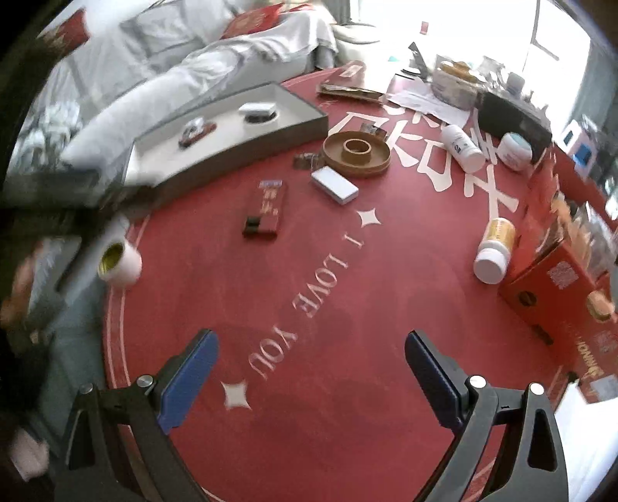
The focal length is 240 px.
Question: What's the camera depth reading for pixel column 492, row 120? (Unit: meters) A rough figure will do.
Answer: About 0.30 metres.

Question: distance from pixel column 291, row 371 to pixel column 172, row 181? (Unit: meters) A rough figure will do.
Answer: About 0.25 metres.

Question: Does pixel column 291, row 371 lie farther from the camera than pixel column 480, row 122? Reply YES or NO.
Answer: NO.

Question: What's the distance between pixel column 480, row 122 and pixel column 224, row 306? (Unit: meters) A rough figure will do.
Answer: About 0.53 metres.

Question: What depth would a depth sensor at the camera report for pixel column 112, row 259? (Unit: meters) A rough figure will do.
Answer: About 0.20 metres.

